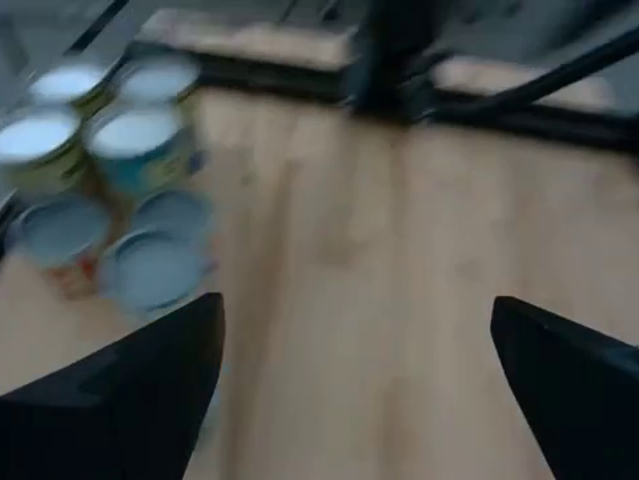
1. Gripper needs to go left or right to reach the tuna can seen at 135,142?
left
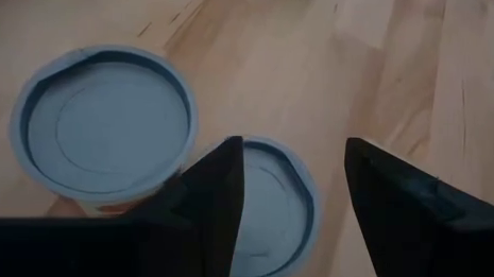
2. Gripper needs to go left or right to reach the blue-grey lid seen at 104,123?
left
